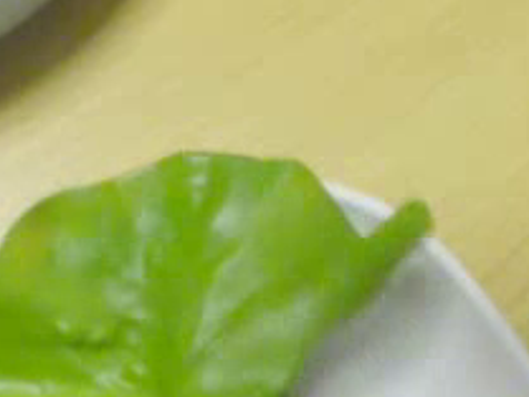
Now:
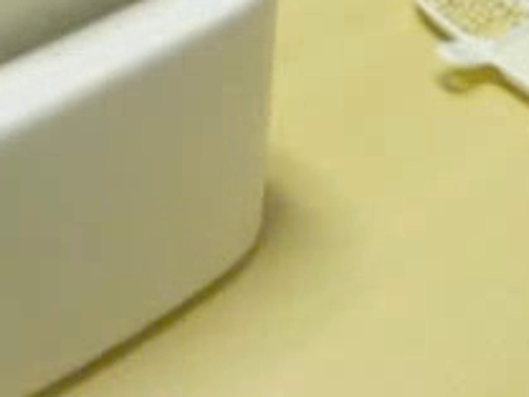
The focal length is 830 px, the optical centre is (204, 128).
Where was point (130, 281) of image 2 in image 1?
out of view
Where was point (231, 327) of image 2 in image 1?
out of view
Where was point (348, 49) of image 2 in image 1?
out of view
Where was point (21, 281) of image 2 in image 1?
out of view
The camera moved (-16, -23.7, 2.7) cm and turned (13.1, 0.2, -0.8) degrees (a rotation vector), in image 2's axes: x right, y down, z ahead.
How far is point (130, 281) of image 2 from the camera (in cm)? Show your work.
In image 1: out of view, so can't triangulate
Estimated depth ≈ 30.7 cm
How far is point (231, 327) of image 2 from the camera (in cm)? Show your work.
In image 1: out of view, so can't triangulate
Estimated depth ≈ 35.2 cm
